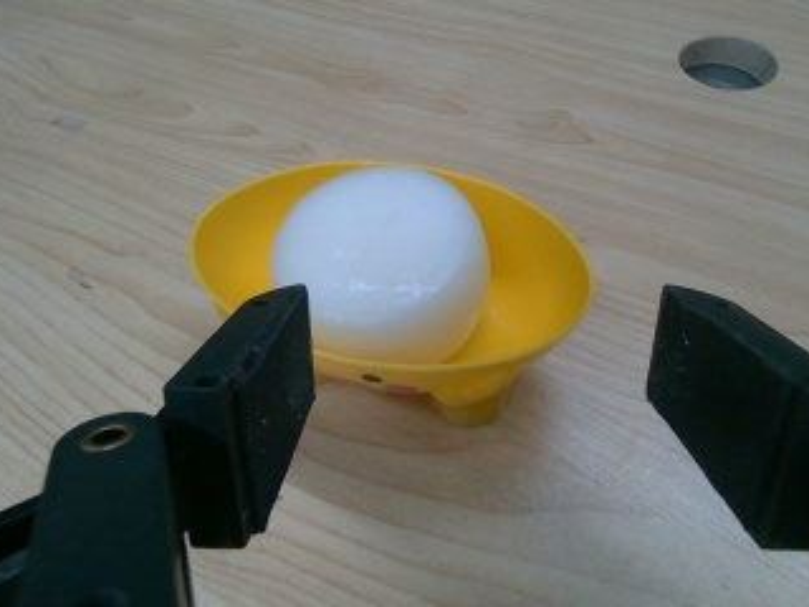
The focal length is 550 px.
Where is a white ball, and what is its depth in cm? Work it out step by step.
Pixel: (380, 244)
Opposite edges: (274, 265), (486, 265)
Apparent span = 486 - 274 = 212 px
Real span ≈ 6.2 cm
Distance = focal length * real span / apparent span = 550 * 6.2 / 212 = 16.1 cm
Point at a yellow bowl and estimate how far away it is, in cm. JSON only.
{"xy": [539, 294], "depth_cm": 17.4}
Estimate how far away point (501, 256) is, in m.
0.18
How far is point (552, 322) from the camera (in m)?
0.16
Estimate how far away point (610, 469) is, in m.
0.18
